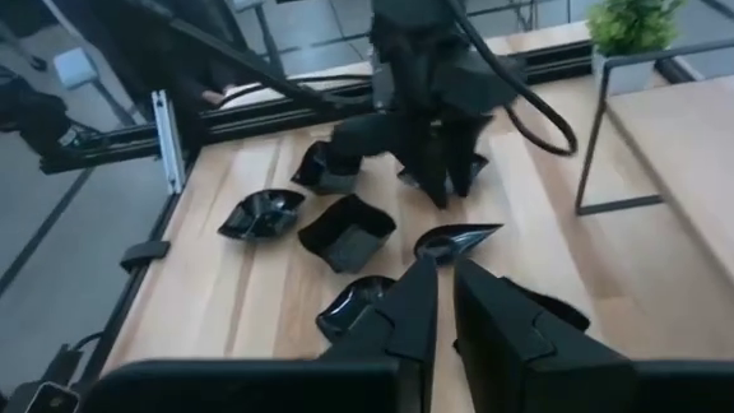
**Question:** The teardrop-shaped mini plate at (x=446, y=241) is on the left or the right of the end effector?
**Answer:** The teardrop-shaped mini plate at (x=446, y=241)? right.

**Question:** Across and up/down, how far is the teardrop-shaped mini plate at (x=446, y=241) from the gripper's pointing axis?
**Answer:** Move the gripper 1.3 in to the right and 5.4 in down.

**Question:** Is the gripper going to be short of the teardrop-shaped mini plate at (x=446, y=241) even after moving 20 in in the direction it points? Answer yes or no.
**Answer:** no

